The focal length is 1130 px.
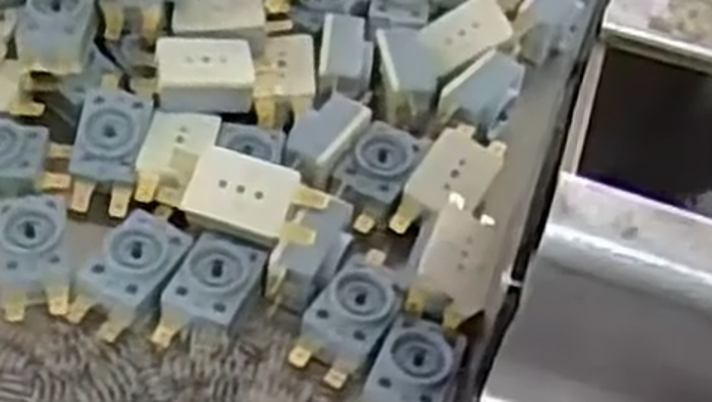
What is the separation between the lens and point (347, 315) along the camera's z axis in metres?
0.396

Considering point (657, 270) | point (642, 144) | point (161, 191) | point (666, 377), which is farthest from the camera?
point (161, 191)

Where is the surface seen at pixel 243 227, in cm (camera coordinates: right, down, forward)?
(-4.0, 0.9, 39.9)

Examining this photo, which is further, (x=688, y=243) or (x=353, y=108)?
(x=353, y=108)

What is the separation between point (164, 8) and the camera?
0.462 metres

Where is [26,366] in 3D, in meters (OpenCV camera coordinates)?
(-0.112, 0.056, 0.377)

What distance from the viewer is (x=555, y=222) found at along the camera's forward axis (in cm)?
26.4

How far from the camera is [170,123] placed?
0.435 metres

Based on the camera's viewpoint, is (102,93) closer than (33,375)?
No

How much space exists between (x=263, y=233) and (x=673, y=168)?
0.460 ft

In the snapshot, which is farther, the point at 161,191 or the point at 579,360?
the point at 161,191

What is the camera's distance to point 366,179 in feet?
1.438

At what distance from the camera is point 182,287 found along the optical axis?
39.5 centimetres

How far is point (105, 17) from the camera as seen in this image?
46.2 cm

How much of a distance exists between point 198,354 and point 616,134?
0.158m

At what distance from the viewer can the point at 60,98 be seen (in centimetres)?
46.1

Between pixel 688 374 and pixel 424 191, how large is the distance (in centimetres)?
16.3

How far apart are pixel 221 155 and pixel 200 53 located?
59 mm

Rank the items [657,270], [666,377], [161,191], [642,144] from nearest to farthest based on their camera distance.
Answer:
[657,270]
[666,377]
[642,144]
[161,191]

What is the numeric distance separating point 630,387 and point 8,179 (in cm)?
24.6

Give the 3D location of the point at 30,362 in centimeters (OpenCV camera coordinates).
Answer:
(-11.0, 5.5, 37.8)

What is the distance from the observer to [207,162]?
0.404 metres

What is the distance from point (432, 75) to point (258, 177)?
10.2cm
